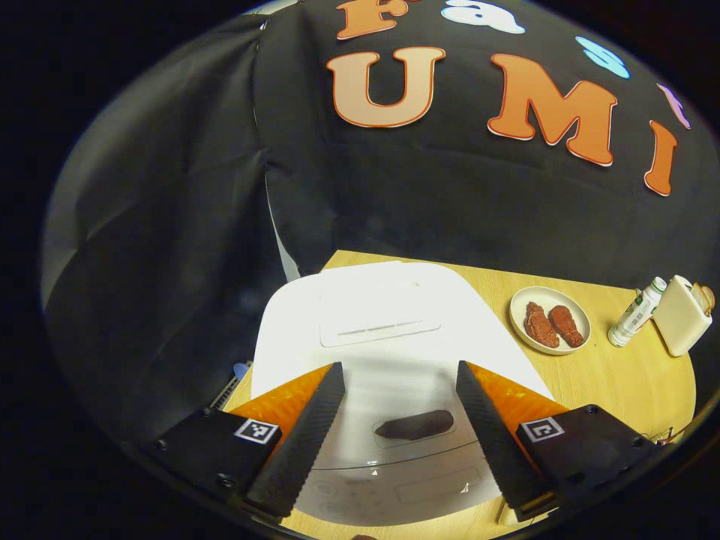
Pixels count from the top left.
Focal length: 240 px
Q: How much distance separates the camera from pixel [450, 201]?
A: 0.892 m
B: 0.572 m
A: B: 0.572 m
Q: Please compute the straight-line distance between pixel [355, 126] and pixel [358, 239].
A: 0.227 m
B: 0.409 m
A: B: 0.409 m
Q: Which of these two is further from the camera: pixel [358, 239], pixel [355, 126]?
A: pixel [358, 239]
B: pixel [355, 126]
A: A: pixel [358, 239]
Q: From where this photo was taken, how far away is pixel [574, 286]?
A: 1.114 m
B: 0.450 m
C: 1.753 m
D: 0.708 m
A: B: 0.450 m
